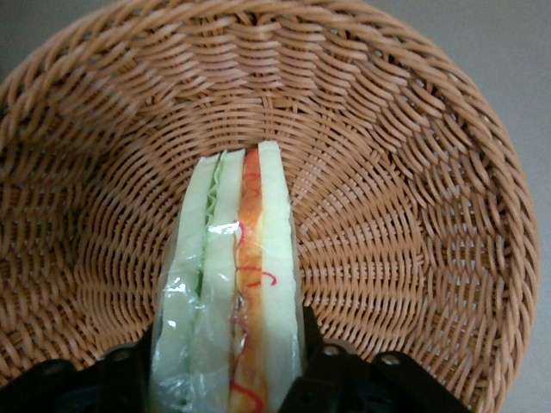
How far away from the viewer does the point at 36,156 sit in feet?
0.548

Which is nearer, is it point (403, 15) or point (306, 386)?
point (306, 386)

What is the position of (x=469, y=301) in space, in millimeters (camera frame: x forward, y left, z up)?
(188, -109, -51)

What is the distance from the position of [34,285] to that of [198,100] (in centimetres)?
13.9

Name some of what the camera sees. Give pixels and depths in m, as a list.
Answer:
- sandwich (232, 259): 0.139 m
- reddish-brown wicker basket (387, 173): 0.203 m

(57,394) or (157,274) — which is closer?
(57,394)

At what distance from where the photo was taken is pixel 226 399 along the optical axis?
0.115 meters

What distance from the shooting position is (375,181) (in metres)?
0.203

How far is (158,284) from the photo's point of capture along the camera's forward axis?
0.140 meters

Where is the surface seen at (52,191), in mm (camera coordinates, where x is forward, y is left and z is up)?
(183, 124, 11)

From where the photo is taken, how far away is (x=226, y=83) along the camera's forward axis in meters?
0.189

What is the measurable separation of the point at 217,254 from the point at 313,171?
0.087 metres

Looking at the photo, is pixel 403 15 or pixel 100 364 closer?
pixel 100 364

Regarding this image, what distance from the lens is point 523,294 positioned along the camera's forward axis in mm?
172

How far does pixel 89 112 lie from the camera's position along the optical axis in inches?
6.75

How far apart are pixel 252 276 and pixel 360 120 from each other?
116 mm

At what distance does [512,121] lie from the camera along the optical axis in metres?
0.207

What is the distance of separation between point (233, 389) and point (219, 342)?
0.017 m
